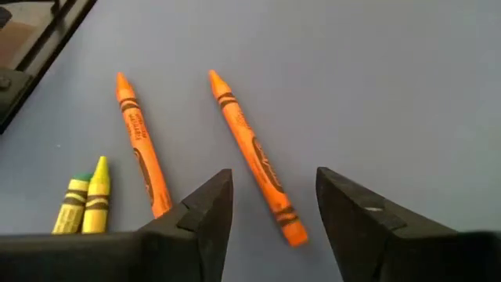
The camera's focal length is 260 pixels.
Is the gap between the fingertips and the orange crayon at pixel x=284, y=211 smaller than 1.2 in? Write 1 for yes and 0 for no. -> 1
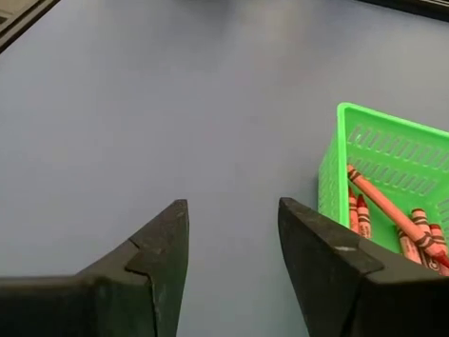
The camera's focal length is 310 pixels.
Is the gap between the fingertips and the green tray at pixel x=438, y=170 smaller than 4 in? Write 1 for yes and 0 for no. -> 0
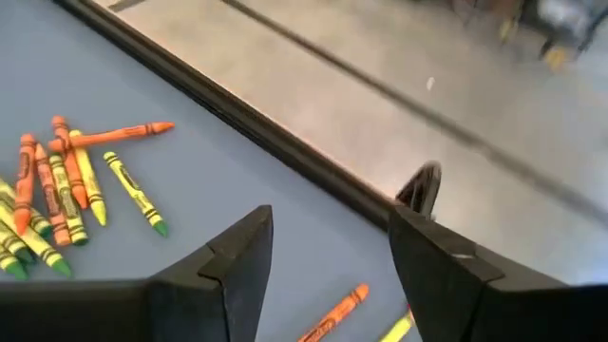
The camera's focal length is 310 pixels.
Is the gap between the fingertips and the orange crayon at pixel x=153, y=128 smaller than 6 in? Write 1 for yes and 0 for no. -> 0
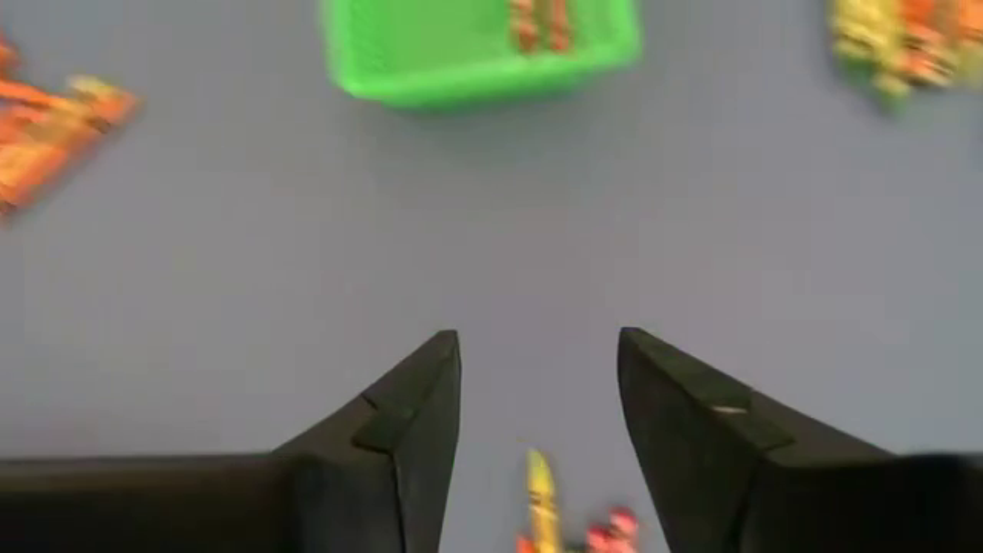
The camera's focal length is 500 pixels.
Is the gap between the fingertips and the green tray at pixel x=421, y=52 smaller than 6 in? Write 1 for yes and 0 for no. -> 0
